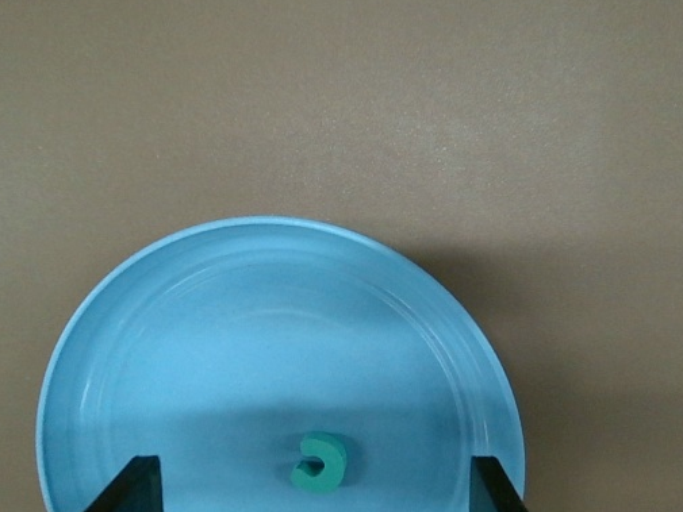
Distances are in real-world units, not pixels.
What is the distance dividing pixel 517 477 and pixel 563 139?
134 millimetres

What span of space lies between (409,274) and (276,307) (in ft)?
0.20

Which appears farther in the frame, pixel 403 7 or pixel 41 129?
pixel 41 129

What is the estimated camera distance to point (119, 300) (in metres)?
0.22

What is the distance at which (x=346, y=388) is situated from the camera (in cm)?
22.2

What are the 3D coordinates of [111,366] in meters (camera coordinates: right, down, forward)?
(-0.101, 0.049, 0.229)

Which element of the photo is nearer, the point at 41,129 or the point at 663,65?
the point at 663,65

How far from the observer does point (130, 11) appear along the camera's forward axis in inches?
8.92

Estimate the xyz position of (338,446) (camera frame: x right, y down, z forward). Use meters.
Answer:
(-0.001, 0.081, 0.221)

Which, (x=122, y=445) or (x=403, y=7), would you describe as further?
(x=122, y=445)

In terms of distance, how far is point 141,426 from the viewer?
0.23 metres

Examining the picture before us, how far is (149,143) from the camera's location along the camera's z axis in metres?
0.23

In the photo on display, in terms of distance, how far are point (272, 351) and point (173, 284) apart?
0.05 m

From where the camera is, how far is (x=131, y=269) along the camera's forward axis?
21.1 cm

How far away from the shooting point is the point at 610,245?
0.21 meters

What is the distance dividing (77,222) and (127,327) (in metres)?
0.05

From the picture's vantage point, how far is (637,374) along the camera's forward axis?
21.2 centimetres

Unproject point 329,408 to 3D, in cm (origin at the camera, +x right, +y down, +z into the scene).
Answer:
(-0.5, 6.6, 22.4)

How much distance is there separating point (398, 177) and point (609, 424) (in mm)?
136

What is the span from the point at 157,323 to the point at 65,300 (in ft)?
0.16

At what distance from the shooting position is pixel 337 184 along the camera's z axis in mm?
221
